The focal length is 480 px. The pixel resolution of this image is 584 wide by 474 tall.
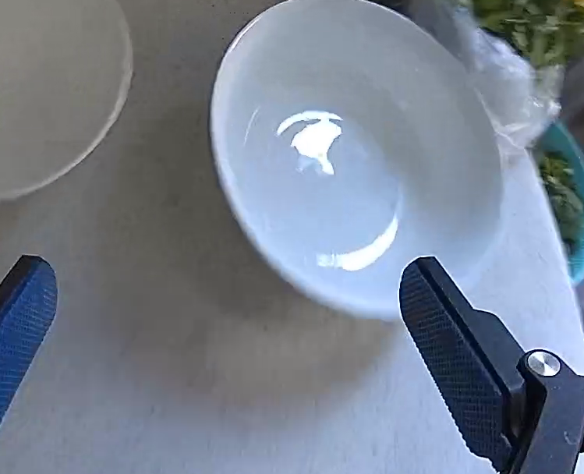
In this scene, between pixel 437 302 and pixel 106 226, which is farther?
pixel 106 226

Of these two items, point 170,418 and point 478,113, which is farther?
point 478,113

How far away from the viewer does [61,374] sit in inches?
7.24

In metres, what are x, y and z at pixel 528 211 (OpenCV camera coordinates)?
(0.162, -0.010, 0.301)

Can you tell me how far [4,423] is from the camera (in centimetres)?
17.0

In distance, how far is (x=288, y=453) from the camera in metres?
0.214

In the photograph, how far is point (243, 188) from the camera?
22.8 centimetres

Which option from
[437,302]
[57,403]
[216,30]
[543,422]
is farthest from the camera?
[216,30]

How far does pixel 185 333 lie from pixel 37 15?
0.175m

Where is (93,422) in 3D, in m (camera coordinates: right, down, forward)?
(-0.082, 0.085, 0.185)

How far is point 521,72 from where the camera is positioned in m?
0.270

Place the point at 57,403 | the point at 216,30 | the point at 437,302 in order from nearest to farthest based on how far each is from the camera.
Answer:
the point at 437,302 < the point at 57,403 < the point at 216,30

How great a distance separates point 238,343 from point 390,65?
168 millimetres

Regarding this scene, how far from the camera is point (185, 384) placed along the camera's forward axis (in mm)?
204

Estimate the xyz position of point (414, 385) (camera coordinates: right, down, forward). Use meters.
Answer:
(0.066, 0.082, 0.245)

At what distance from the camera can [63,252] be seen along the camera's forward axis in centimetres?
19.3

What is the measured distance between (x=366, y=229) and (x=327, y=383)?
8.1 cm

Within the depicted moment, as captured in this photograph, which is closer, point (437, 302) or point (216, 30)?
point (437, 302)

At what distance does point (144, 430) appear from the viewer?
0.193 metres

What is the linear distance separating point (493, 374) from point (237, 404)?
0.154 meters

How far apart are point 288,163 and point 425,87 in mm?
92

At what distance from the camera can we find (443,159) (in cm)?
25.8

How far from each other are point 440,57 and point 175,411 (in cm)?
23.1
